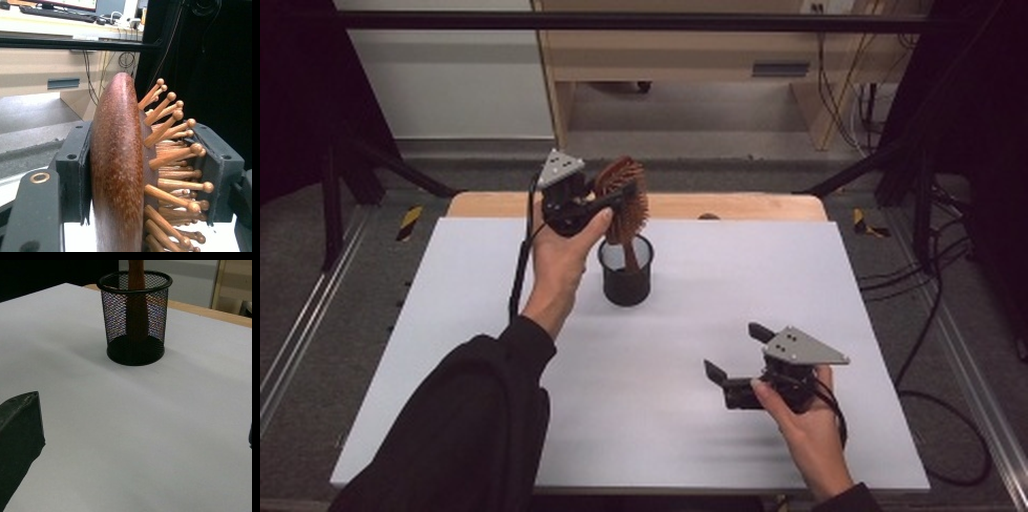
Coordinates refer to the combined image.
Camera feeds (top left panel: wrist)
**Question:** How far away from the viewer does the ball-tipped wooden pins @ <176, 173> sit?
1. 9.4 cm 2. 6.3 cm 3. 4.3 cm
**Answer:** 1

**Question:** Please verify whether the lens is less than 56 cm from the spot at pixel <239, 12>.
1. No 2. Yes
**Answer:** 1

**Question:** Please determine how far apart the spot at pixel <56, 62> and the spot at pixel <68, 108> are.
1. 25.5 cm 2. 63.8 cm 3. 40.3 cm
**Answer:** 2

